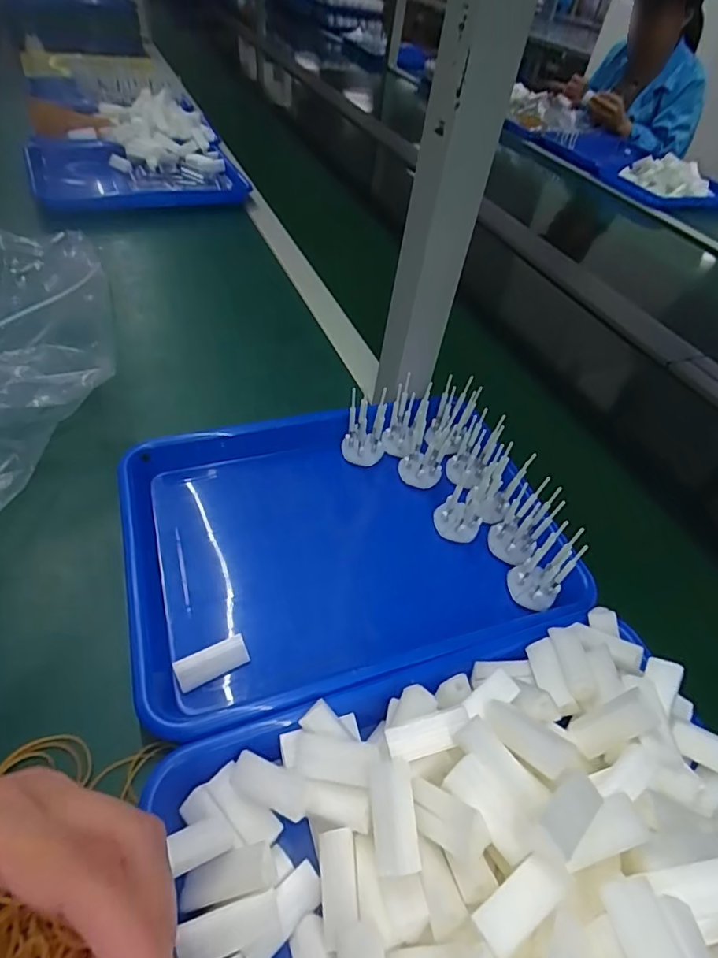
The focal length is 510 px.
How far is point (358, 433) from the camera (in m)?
0.445
